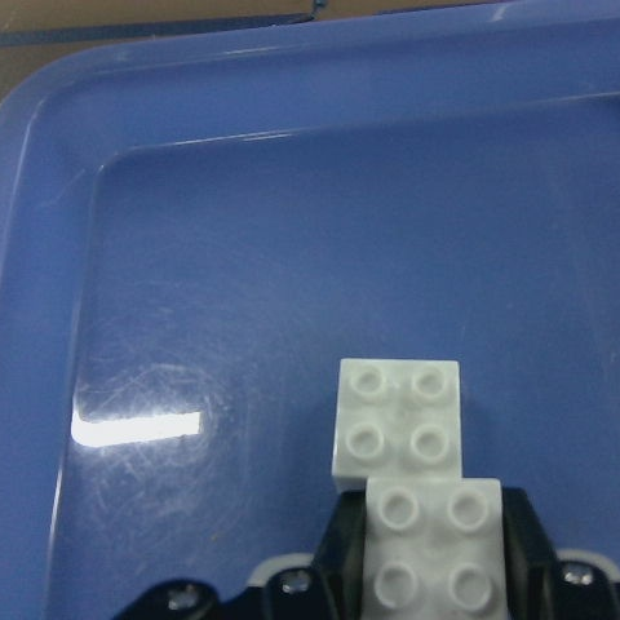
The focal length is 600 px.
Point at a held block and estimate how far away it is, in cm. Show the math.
Pixel: (434, 549)
Edge pixels: (364, 548), (504, 548)
Span in pixels = 504 − 364 = 140 px
Physical span ≈ 3.1 cm
Distance = focal length × physical span / span in pixels = 600 × 3.1 / 140 = 13.3 cm
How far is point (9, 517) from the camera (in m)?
0.155
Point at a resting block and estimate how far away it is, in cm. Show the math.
Pixel: (398, 419)
Edge pixels: (336, 421), (460, 421)
Span in pixels = 460 − 336 = 124 px
Physical span ≈ 3.1 cm
Distance = focal length × physical span / span in pixels = 600 × 3.1 / 124 = 15.0 cm
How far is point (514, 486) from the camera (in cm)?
16.4
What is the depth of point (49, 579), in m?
0.155
